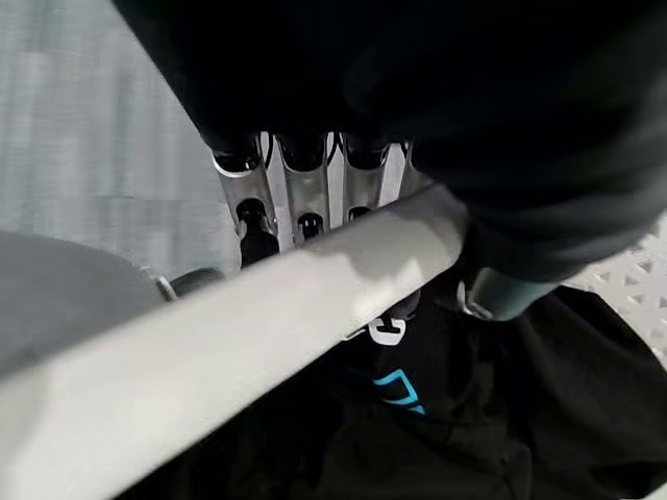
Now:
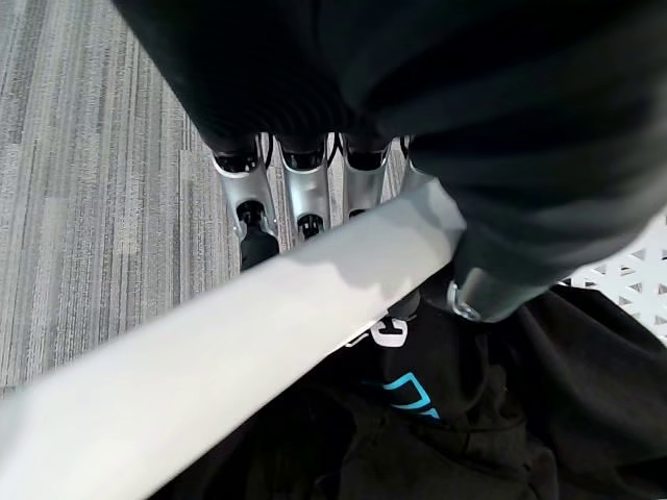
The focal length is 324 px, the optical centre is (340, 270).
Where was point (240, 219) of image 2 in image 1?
on the gripper
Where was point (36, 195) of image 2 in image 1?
hidden
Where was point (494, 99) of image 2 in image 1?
on the gripper
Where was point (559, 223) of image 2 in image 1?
on the gripper
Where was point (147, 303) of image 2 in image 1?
hidden
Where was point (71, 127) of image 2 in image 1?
out of view
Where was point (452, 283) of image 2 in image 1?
on the gripper
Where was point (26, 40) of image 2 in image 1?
out of view
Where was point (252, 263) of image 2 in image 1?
on the gripper
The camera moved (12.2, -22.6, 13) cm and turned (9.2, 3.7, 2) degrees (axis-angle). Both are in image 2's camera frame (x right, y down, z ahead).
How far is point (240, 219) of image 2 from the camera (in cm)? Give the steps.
In image 1: it moves with the camera, so can't triangulate
Depth by eye ≈ 13.1 cm
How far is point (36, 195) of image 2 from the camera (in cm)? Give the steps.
In image 1: hidden, so can't triangulate
Depth by eye ≈ 57.6 cm
